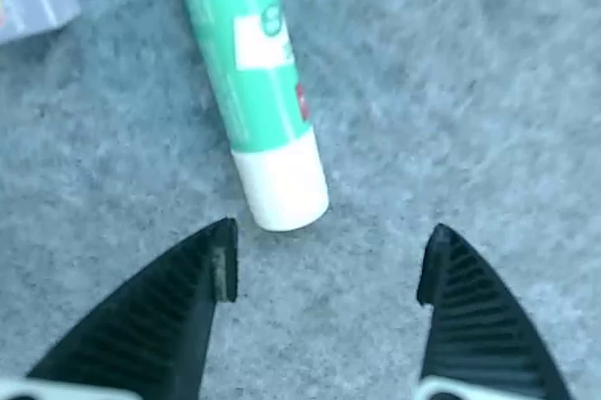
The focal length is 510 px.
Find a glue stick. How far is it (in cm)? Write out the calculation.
Pixel: (235, 37)
Endpoints: (202, 53), (287, 26)
Apparent size = sqrt((287 - 202)**2 + (53 - 26)**2) = 89 px
Real size ~ 2.0 cm
Depth = focal length * real size / apparent size = 510 * 2.0 / 89 = 11.5 cm
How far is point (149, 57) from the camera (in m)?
0.124
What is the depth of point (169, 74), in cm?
12.6
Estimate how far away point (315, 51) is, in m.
0.123
